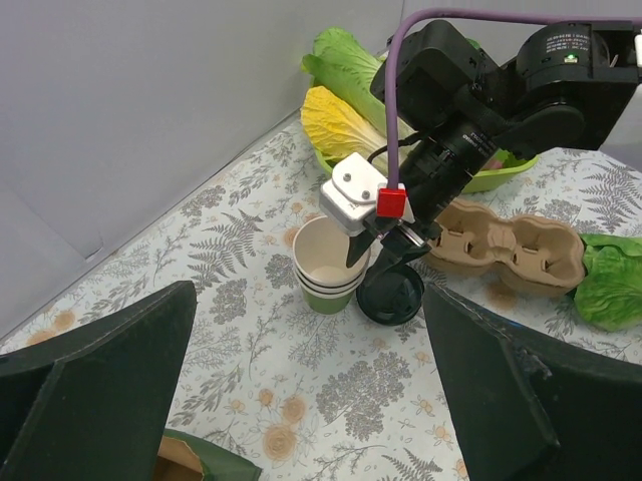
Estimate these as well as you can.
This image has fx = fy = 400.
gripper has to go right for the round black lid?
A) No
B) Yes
B
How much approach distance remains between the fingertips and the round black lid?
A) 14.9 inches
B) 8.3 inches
B
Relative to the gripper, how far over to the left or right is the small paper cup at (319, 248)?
right by 0.3 inches
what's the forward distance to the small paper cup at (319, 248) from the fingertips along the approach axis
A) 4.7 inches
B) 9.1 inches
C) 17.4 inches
B
